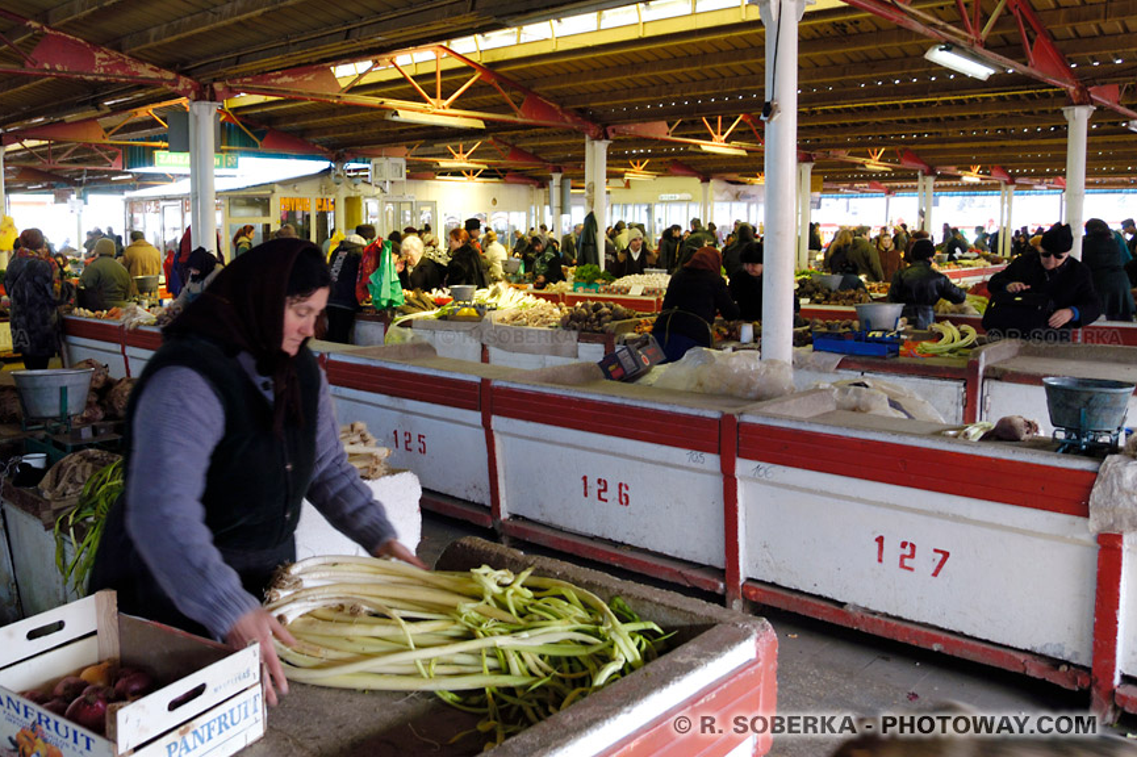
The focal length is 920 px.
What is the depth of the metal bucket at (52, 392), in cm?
436.7
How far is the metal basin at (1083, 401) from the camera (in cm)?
360.0
